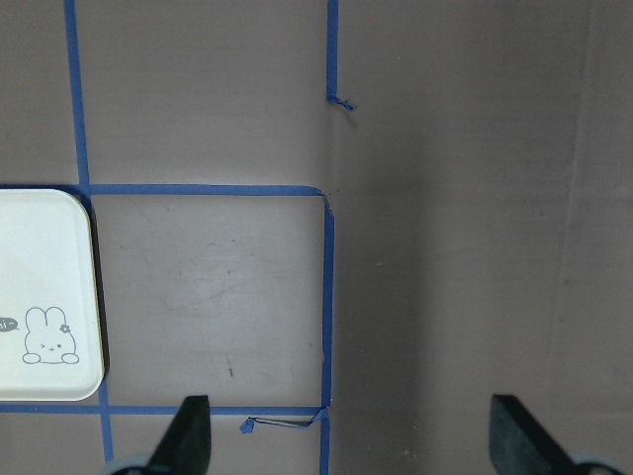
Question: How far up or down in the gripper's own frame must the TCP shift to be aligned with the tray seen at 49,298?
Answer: 3.8 centimetres down

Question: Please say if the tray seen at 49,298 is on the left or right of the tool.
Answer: left

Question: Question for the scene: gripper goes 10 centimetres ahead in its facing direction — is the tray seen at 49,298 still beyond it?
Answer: yes

